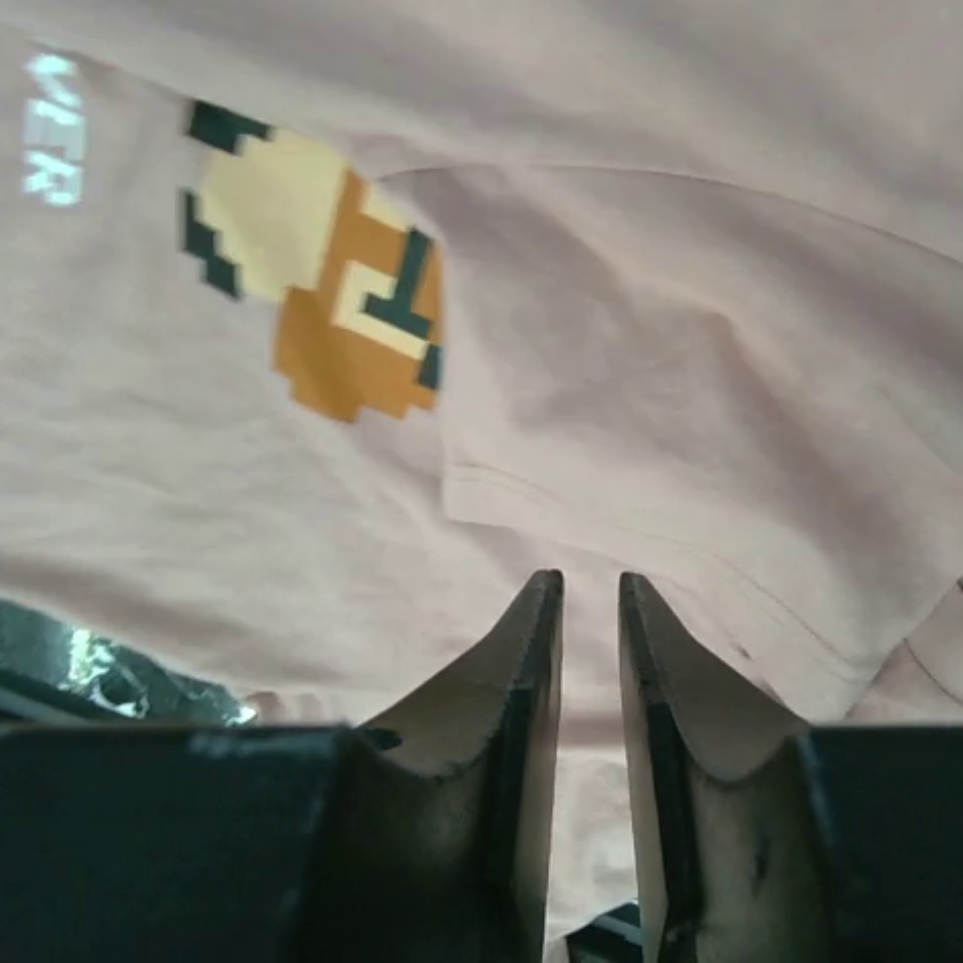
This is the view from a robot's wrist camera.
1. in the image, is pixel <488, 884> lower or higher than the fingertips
In the image, pixel <488, 884> appears lower than the fingertips.
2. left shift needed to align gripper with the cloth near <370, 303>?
yes
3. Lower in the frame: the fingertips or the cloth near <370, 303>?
In the frame, the fingertips appear lower than the cloth near <370, 303>.
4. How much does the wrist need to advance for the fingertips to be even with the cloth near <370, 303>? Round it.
About 11 cm along the axis.
